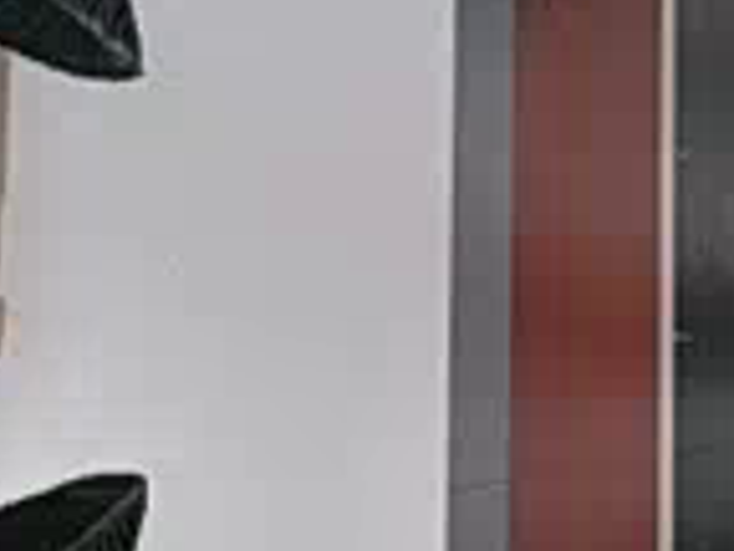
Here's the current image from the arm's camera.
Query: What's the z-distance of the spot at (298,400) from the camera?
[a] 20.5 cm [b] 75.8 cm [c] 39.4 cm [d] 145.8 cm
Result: c
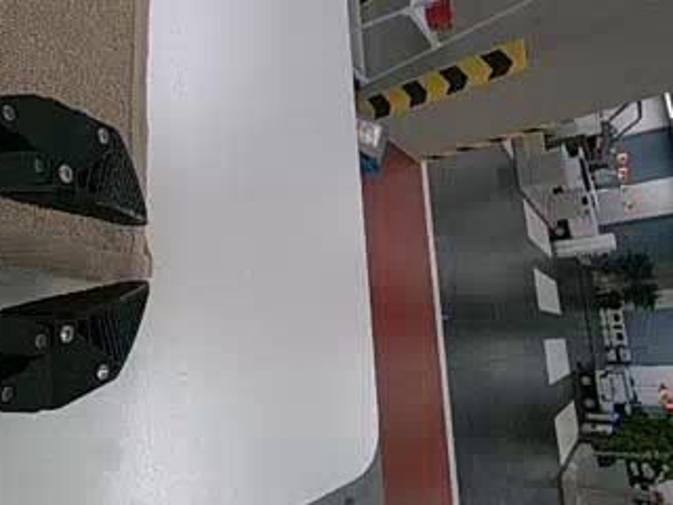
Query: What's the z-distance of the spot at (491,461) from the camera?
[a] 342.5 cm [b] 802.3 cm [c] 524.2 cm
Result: a
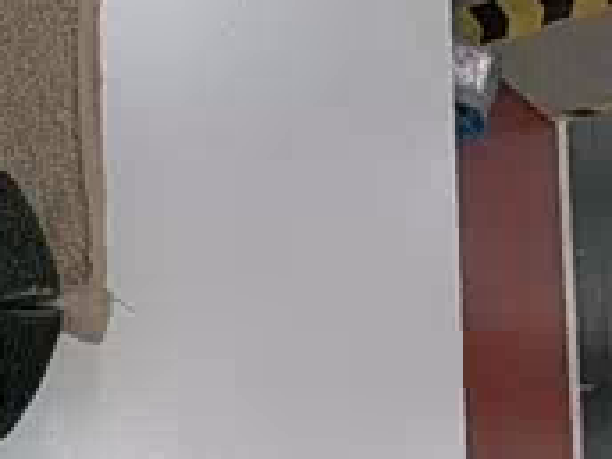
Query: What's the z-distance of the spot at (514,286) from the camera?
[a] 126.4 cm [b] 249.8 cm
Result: b
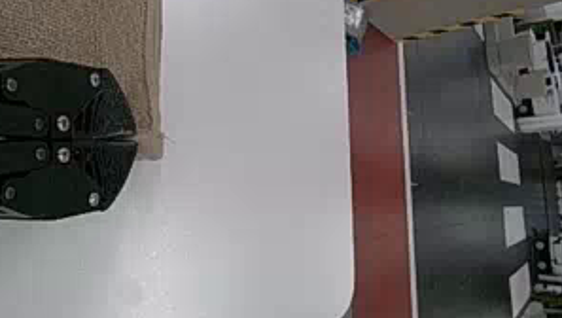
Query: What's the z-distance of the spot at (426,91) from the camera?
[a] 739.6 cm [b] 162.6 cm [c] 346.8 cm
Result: c
